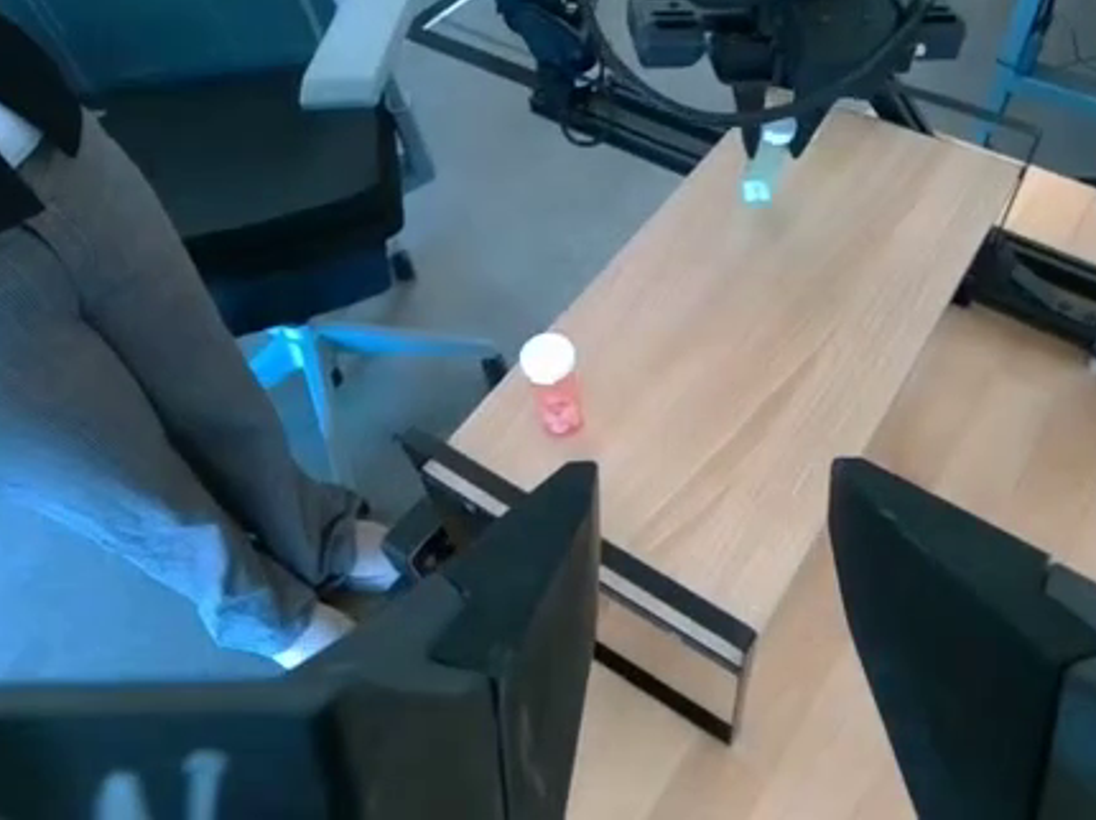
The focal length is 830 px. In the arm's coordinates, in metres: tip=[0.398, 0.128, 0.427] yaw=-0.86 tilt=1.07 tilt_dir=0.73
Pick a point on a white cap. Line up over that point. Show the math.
White cap: pixel (544, 352)
Going straight down, the gripper lands: below the image
Error right in the image ≈ -0.071 m
Error up in the image ≈ 0.215 m
Image right, in the arm's axes = (cos(yaw), sin(yaw)) = (cos(-0.86), sin(-0.86)) = (0.652, -0.758)
Image up, in the arm's axes = (-sin(yaw), cos(yaw)) = (0.758, 0.652)
Move = error right × image right + error up × image up = -0.071 × (0.652, -0.758) + 0.215 × (0.758, 0.652) = (0.117, 0.194) m
Target = tip + move = (0.398, 0.128) + (0.117, 0.194) = (0.515, 0.322) m
Distance to move = √(0.117² + 0.194²) = 0.227 m
Already lined up (within 0.02 m)? 0.227 ≥ 0.02, so no
